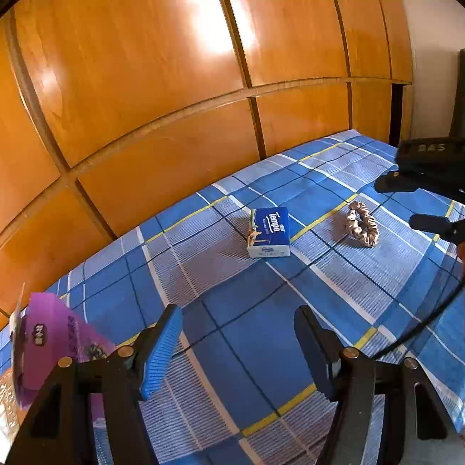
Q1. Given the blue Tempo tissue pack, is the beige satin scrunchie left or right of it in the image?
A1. Right

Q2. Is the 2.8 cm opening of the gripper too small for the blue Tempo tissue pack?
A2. Yes

